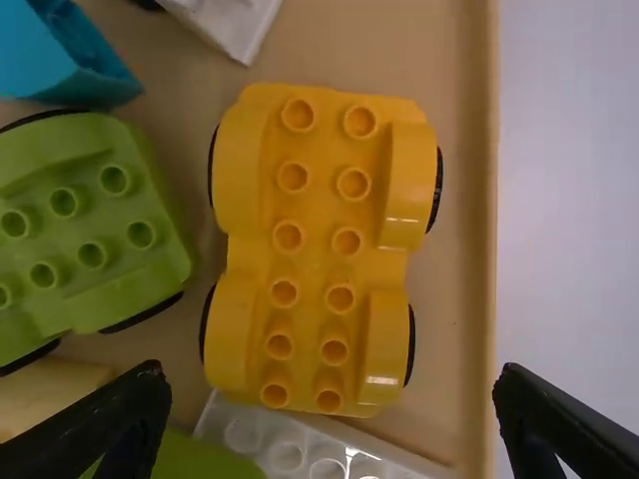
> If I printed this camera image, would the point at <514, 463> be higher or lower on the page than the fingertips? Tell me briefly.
The point at <514, 463> is lower in the camera image.
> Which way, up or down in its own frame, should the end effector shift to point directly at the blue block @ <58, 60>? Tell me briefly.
Go up.
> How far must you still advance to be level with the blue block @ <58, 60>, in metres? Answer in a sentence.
Along where the gripper points, the separation between its tips and the blue block @ <58, 60> is 0.032 metres.
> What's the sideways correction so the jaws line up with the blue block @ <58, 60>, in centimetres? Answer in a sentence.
Relative to the jaws, the side-to-side position of the blue block @ <58, 60> is 6.5 centimetres to the left.
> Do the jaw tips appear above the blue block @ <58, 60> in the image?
No.
